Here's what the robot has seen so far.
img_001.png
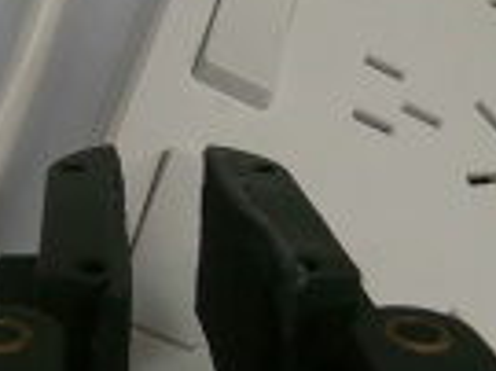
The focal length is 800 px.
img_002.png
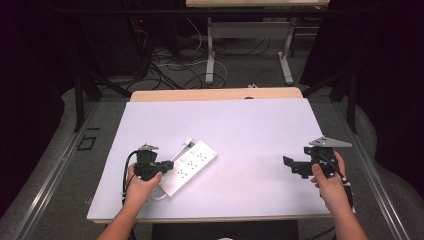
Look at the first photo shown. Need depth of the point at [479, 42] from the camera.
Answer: 0.17 meters
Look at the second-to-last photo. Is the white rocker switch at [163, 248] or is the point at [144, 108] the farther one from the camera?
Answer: the point at [144, 108]
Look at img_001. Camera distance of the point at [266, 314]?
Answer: 0.08 meters
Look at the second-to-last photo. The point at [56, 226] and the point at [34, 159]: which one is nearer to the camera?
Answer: the point at [56, 226]
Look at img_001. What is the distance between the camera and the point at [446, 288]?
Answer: 0.14 meters
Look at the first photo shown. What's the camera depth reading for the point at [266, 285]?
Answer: 0.08 meters
